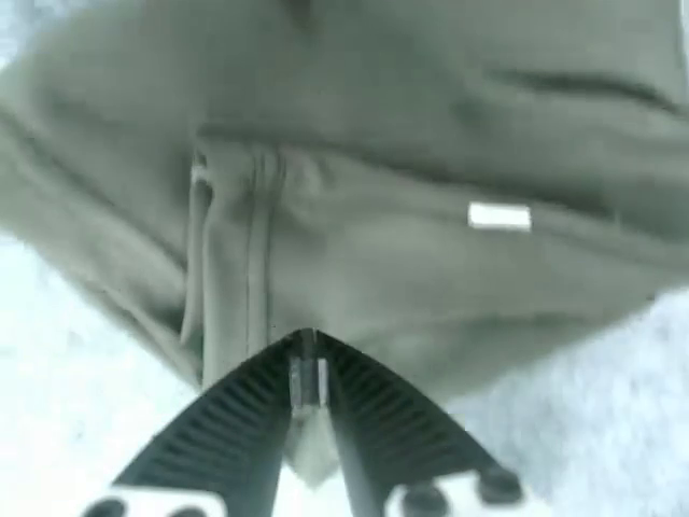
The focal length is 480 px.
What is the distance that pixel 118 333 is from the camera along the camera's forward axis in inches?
7.04

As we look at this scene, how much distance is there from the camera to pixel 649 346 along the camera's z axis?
0.197 metres

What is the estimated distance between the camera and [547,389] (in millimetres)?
206

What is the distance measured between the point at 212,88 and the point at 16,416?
158 mm

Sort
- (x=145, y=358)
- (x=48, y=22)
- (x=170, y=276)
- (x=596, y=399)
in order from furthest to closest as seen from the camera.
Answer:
(x=596, y=399) → (x=145, y=358) → (x=170, y=276) → (x=48, y=22)

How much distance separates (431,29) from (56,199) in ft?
0.380

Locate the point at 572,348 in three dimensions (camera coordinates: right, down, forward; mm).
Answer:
(92, 36, 196)

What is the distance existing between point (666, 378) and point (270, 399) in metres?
0.184

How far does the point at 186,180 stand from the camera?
14.4cm

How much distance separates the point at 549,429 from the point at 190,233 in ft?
0.575

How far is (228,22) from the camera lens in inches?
4.98

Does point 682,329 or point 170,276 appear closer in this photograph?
point 170,276

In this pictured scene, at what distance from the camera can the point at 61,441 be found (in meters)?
0.204

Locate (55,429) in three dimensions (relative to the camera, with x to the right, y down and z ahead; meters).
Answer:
(-0.118, 0.070, 0.201)

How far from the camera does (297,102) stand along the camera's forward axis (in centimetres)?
13.7

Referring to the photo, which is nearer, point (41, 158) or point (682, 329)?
point (41, 158)

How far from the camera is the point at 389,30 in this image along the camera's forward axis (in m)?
0.130

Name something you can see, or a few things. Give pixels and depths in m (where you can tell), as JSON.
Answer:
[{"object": "dark shirt", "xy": [355, 161], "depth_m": 0.143}, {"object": "tag", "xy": [497, 215]}]
